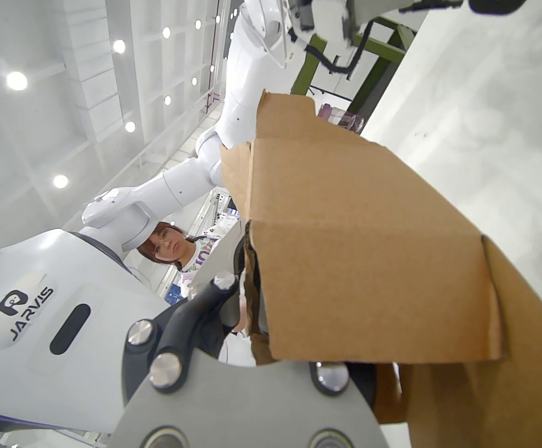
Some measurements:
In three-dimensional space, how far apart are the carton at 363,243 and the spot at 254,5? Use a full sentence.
The spot at 254,5 lies at a distance from the carton at 363,243 of about 30.4 cm.
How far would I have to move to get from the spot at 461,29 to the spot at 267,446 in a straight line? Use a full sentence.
As the crow flies, the spot at 461,29 to the spot at 267,446 is 43.8 cm.
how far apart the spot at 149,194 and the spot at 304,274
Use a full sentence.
The distance of the spot at 149,194 from the spot at 304,274 is about 49.6 cm.
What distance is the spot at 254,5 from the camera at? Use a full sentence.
The estimated depth of the spot at 254,5 from the camera is 22.9 cm.
